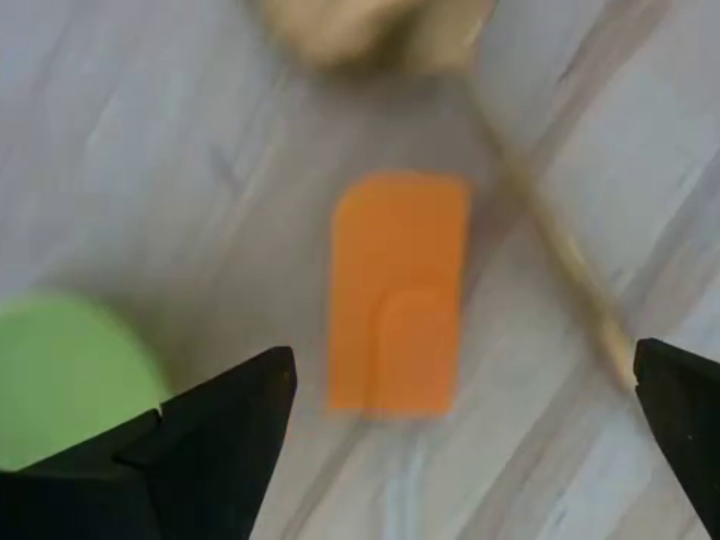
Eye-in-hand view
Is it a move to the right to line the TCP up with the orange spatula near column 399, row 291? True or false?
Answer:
False
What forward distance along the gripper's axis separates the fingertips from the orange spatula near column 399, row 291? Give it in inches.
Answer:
0.5
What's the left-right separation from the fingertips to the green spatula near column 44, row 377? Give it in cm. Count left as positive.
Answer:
+8.9
